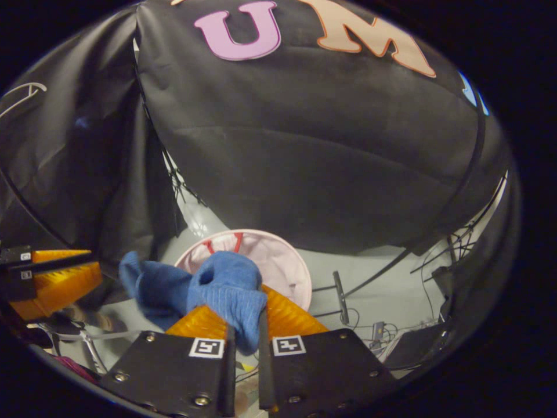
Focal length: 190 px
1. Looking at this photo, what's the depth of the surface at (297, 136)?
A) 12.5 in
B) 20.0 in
B
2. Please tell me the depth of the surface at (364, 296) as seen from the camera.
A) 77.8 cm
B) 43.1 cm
A
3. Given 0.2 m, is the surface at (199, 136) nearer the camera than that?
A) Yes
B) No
B
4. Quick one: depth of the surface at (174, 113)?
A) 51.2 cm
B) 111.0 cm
A
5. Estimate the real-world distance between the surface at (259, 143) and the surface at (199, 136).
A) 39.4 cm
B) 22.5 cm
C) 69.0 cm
B
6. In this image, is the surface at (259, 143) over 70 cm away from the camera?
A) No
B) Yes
A
